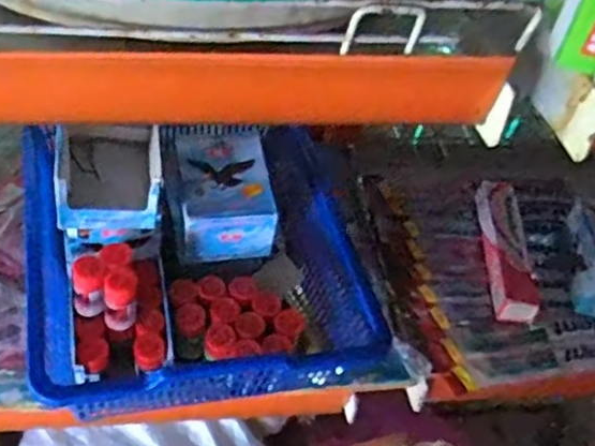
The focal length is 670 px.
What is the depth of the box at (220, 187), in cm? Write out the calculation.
Endpoints: (226, 133), (226, 261)
Real size ≈ 11.1 cm
Size in the image = 261 − 133 = 128 px
Depth = focal length × real size / size in the image = 670 × 11.1 / 128 = 58.1 cm
